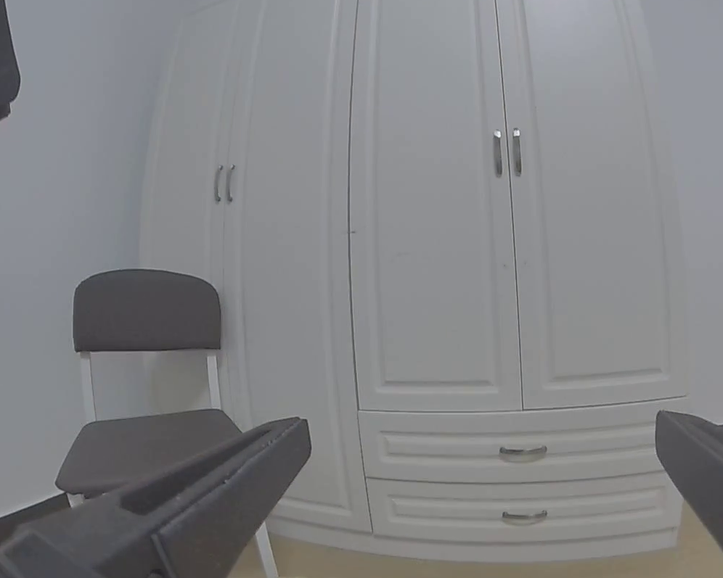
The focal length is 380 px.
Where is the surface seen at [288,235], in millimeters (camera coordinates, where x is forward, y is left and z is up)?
(1013, 195, 137)

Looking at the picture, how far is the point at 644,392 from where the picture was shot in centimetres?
68.5

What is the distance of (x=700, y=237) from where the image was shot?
3.304 ft

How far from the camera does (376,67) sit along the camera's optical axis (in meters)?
0.906

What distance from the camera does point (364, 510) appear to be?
970 millimetres

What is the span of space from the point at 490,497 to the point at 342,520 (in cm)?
41.5

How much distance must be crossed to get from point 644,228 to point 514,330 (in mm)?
383

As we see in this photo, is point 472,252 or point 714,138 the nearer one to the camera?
point 472,252

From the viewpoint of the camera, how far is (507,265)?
79.8cm

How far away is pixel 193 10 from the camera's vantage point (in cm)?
119.1

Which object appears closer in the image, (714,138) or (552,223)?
(552,223)

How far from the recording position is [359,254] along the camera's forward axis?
3.065 feet

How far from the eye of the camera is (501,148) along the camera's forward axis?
787 millimetres

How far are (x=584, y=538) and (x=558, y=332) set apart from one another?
0.548 meters

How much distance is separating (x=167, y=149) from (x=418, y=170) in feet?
2.910

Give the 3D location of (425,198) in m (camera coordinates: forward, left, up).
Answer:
(0.866, -0.146, 0.213)

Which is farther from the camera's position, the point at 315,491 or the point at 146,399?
the point at 146,399

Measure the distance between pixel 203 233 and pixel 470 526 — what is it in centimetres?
108.1

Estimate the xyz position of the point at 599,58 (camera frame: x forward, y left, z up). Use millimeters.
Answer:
(676, -550, 559)

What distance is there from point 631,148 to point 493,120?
338 millimetres

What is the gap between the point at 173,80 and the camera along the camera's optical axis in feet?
3.976
